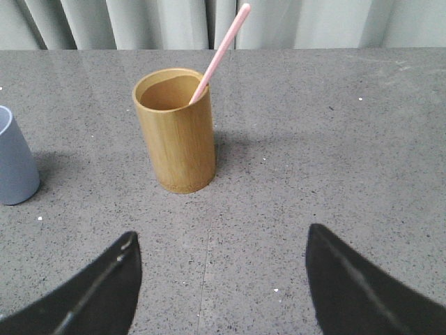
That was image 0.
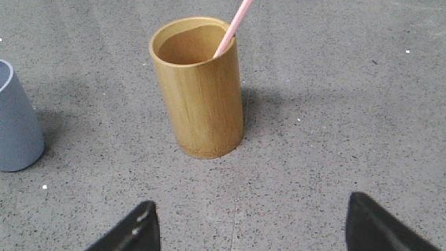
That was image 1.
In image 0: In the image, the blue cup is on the left.
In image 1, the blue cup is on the left.
